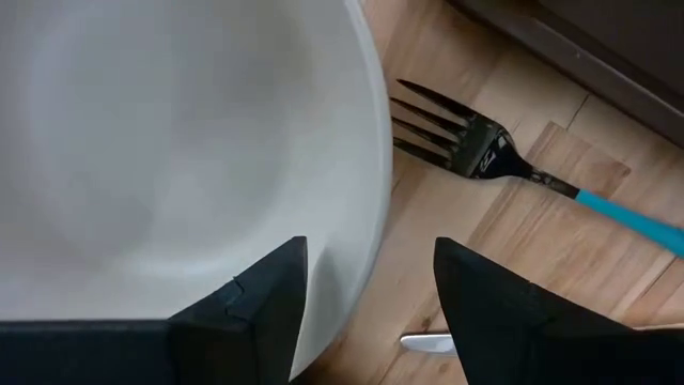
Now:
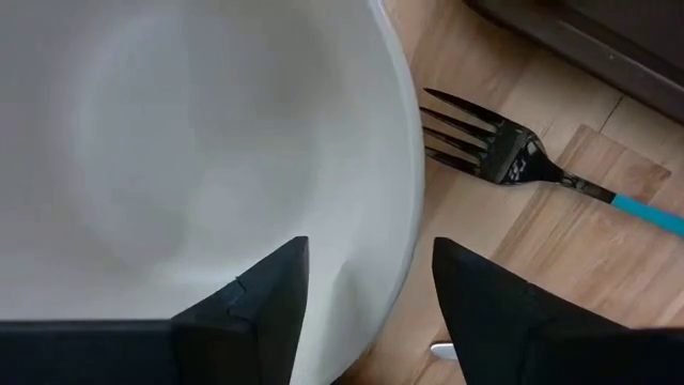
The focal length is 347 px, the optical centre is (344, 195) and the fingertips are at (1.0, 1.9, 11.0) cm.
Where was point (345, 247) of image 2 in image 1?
[313, 238]
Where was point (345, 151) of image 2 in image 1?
[316, 141]
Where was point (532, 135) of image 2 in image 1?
[502, 130]
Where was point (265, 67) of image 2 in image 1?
[236, 54]
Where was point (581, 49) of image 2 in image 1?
[551, 47]
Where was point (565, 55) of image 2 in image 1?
[536, 51]
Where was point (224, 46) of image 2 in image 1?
[194, 30]
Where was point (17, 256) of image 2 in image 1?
out of view
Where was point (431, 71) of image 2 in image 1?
[405, 62]
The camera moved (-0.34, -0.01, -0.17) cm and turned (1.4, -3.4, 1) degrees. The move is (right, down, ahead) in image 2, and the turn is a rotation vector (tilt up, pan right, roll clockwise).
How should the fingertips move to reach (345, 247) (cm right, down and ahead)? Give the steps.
Match in image 1: (313, 238)
Lens distortion: small, but the shift is too small to rely on once the turn is undone
Depth by eye ≈ 12.1 cm
Right of the camera = (x - centre x) × depth / focal length = (345 - 344) × 12.1 / 347 = 0.0 cm
Down from the camera = (y - centre y) × depth / focal length = (247 - 195) × 12.1 / 347 = 1.8 cm
Offset = (right, down, depth) - fingertips = (0.0, 1.8, 12.1) - (1.0, 1.9, 11.0) = (-1.0, -0.1, 1.1) cm
Would the fingertips close on that exact spot? maybe
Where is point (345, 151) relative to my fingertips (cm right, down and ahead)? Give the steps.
Match in image 1: (316, 141)
Lens distortion: small
Without the rotation = (316, 141) rotated by (-1.4, 3.4, -1) degrees = (336, 150)
Parallax in x = 336 - 345 = -9 px, too small to triangulate
Depth by eye ≈ 13.6 cm
Right of the camera = (x - centre x) × depth / focal length = (345 - 344) × 13.6 / 347 = 0.0 cm
Down from the camera = (y - centre y) × depth / focal length = (151 - 195) × 13.6 / 347 = -1.7 cm
Offset = (right, down, depth) - fingertips = (0.0, -1.7, 13.6) - (1.0, 1.9, 11.0) = (-1.0, -3.6, 2.6) cm
Would the fingertips close on that exact spot? no
